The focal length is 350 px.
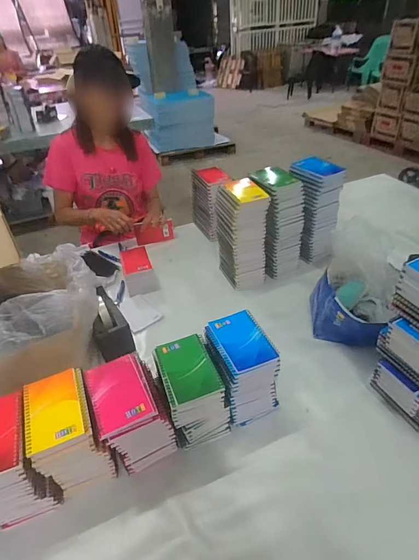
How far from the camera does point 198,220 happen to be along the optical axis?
1321 millimetres

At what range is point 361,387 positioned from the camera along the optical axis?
76.8 centimetres

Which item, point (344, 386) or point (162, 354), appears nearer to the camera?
point (162, 354)

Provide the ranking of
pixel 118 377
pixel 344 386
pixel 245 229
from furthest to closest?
pixel 245 229
pixel 344 386
pixel 118 377

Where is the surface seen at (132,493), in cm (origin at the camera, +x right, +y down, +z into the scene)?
(-13.6, 37.7, 62.6)

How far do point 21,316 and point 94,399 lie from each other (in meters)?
0.233

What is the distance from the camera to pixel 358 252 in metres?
0.876

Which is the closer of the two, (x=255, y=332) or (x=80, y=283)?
(x=255, y=332)

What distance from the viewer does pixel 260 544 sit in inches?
21.13

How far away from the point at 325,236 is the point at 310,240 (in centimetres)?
5.5

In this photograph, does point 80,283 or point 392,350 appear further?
point 80,283

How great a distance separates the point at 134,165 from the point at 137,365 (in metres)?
1.042

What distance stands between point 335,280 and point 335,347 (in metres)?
0.178

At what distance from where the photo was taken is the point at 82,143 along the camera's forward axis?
4.387 ft

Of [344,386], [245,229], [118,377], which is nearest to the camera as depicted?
[118,377]

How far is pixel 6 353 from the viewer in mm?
619

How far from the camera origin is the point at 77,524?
23.51 inches

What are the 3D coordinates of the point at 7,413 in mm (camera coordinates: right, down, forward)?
(-319, 211, 559)

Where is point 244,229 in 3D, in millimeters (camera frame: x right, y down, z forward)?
(90, -130, 922)

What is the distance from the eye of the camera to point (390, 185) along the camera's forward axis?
5.066 feet

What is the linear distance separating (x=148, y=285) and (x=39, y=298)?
387 mm

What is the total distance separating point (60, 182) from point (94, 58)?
44.0cm

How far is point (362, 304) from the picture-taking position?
0.870m
